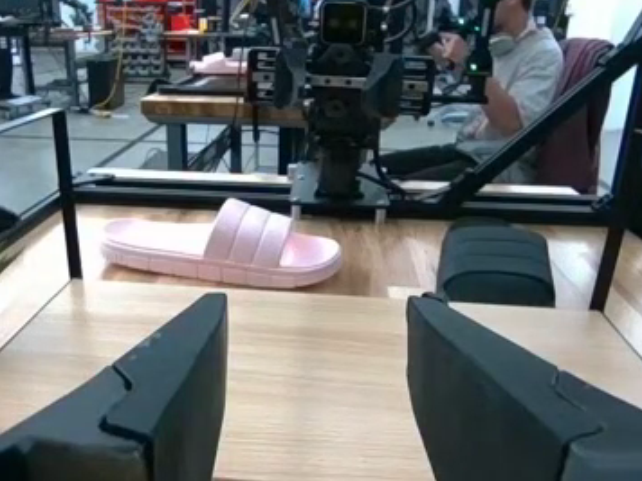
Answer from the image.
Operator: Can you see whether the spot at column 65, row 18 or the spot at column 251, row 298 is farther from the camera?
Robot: The spot at column 65, row 18
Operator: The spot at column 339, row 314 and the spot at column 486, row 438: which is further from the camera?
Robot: The spot at column 339, row 314
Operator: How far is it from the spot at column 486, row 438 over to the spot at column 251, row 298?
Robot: About 37.9 centimetres
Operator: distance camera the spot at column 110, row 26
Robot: About 448.3 centimetres
